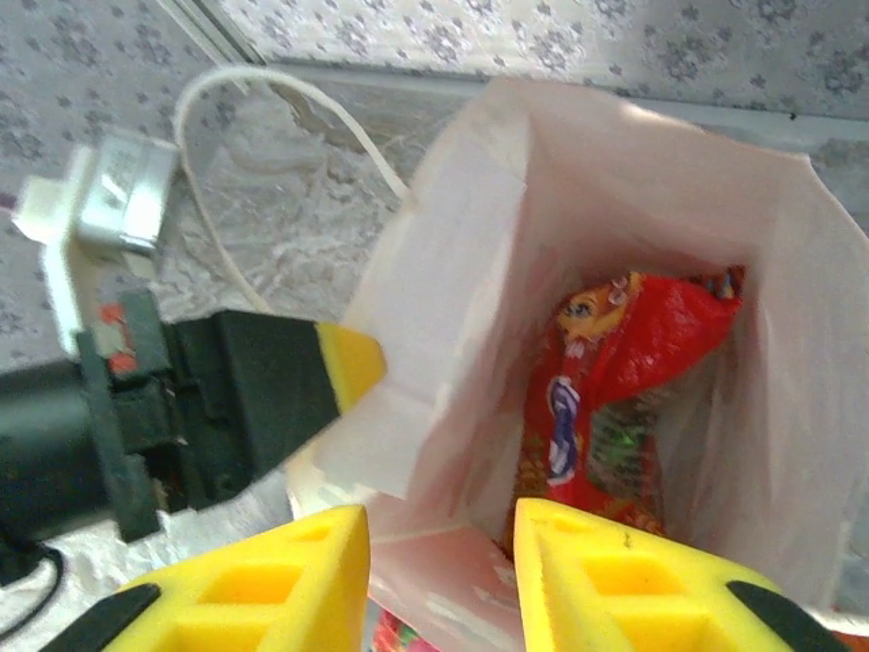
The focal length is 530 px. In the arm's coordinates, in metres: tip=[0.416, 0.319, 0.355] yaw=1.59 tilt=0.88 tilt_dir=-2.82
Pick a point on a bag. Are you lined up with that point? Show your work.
Bag: pixel (462, 340)
Spot straight below the gripper: (598, 537)
Offset right in the image: about -0.030 m
Offset up in the image: about 0.078 m
Image right, in the arm's axes = (cos(yaw), sin(yaw)) = (cos(1.59), sin(1.59)) = (-0.019, 1.000)
Image up, in the arm's axes = (-sin(yaw), cos(yaw)) = (-1.000, -0.019)
Move = offset right * image right + offset up * image up = -0.030 * (-0.019, 1.000) + 0.078 * (-1.000, -0.019) = (-0.077, -0.031) m
New position = tip + move = (0.416, 0.319) + (-0.077, -0.031) = (0.339, 0.288) m
Length of the move = sqrt((-0.077)^2 + (-0.031)^2) = 0.083 m
Lined up (within 0.02 m)? 0.083 >= 0.02, so no
